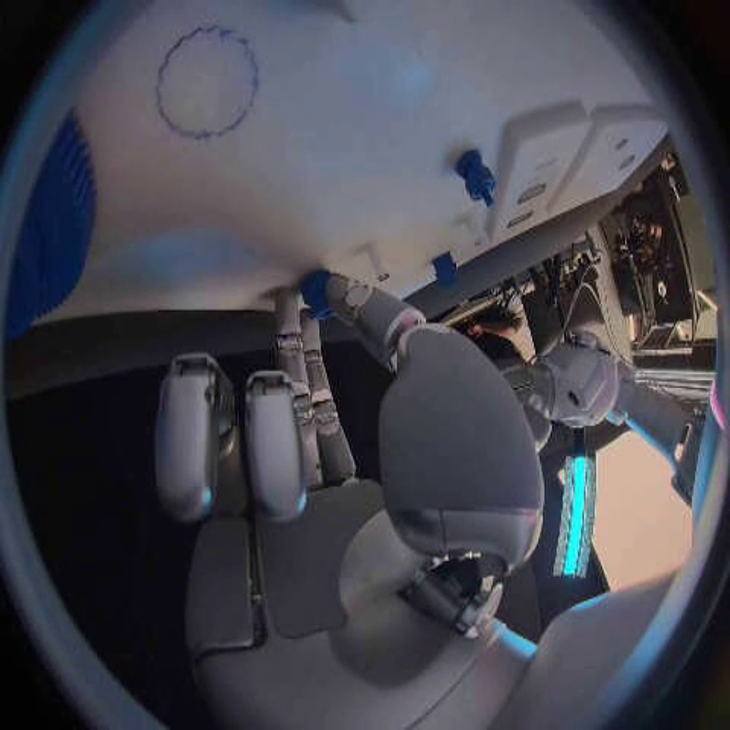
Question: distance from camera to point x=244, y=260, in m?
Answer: 0.081m

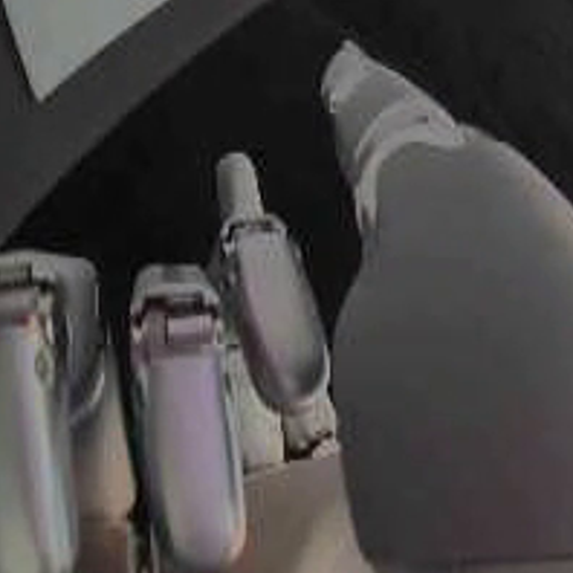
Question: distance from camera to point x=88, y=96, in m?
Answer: 0.236m

